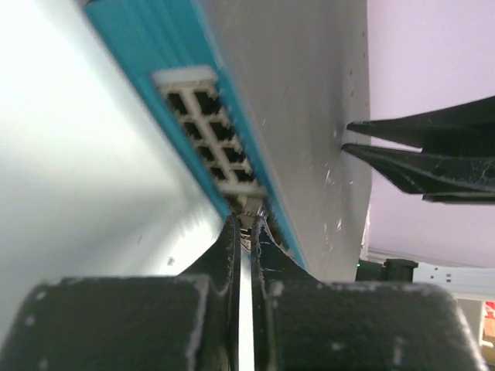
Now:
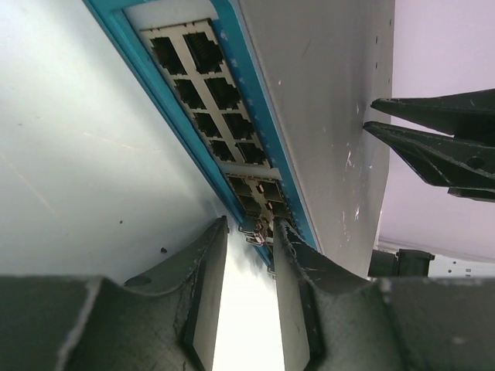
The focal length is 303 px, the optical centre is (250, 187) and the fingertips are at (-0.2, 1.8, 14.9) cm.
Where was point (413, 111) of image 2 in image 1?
[383, 130]
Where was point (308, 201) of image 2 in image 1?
[291, 214]
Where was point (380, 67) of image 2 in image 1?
[357, 94]
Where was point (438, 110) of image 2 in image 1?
[403, 128]
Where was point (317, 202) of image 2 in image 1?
[300, 215]
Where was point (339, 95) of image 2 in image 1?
[315, 123]
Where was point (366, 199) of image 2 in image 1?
[349, 212]
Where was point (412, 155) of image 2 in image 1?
[387, 169]
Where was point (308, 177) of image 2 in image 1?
[290, 193]
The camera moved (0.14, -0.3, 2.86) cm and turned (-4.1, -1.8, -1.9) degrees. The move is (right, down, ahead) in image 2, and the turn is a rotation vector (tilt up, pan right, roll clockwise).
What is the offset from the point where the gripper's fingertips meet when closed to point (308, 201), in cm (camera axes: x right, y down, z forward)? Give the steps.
Match in image 1: (291, 214)
Lens distortion: small
With the camera's turn undone = (291, 214) rotated by (4.1, 1.8, 1.9) degrees = (300, 194)
Parallax in x = 300 - 308 = -8 px, too small to triangulate
Estimated depth ≈ 13.6 cm
Right of the camera = (x - centre x) × depth / focal length = (308 - 250) × 13.6 / 303 = 2.6 cm
Down from the camera = (y - centre y) × depth / focal length = (201 - 187) × 13.6 / 303 = 0.6 cm
Offset = (right, down, depth) - fingertips = (2.6, 0.6, 13.6) - (-0.2, 1.8, 14.9) = (2.8, -1.2, -1.3) cm
Would the fingertips close on that exact spot? maybe
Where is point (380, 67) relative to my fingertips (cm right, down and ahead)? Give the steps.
Match in image 1: (357, 94)
Lens distortion: small
With the camera's turn undone = (357, 94) rotated by (4.1, 1.8, 1.9) degrees = (374, 72)
Parallax in x = 374 - 380 = -6 px, too small to triangulate
Estimated depth ≈ 28.2 cm
Right of the camera ≈ 12.3 cm
Down from the camera ≈ -11.3 cm
Offset = (right, down, depth) - fingertips = (12.3, -11.3, 28.2) - (-0.2, 1.8, 14.9) = (12.5, -13.1, 13.3) cm
Would the fingertips close on that exact spot? no
